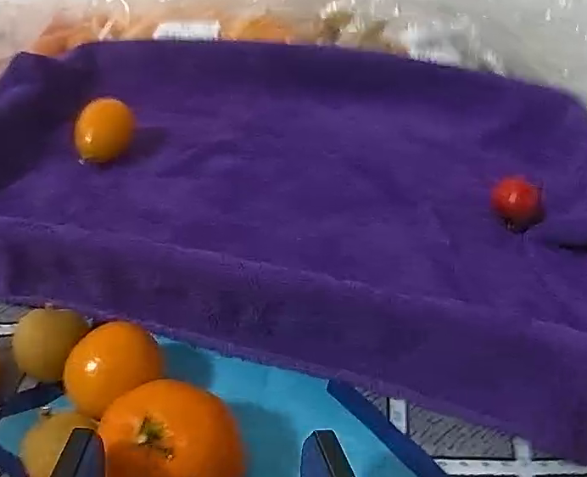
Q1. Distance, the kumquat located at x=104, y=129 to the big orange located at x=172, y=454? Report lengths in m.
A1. About 0.190 metres.

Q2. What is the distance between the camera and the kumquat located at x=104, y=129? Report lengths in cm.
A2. That's 25.5 centimetres.

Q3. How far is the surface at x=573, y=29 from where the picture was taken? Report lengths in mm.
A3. 341 millimetres, roughly.

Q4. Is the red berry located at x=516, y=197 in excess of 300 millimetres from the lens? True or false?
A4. false

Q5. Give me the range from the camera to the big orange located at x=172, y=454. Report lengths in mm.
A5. It's roughly 115 millimetres from the lens.

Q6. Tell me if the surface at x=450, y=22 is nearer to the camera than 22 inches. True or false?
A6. true

